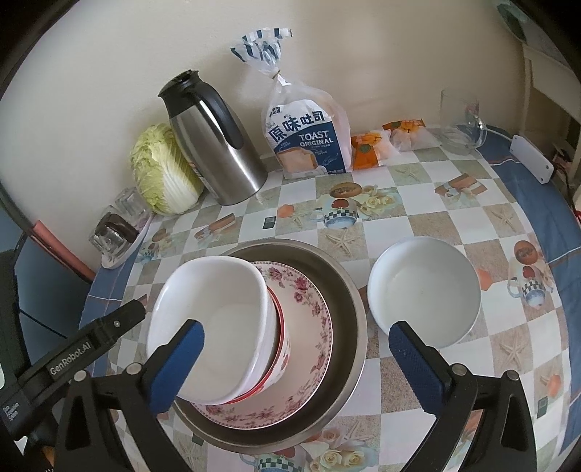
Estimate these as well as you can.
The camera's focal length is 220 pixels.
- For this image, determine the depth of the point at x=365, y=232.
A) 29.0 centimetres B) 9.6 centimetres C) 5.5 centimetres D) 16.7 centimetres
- A) 29.0 centimetres
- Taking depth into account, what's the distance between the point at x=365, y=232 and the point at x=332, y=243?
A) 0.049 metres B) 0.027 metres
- A) 0.049 metres
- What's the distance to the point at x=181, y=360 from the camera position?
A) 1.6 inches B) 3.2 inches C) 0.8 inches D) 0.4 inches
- B) 3.2 inches
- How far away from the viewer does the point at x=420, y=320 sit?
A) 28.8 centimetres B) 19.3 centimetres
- B) 19.3 centimetres
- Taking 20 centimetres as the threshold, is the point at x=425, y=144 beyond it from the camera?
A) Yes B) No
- A) Yes
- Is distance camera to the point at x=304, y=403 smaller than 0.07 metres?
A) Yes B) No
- B) No
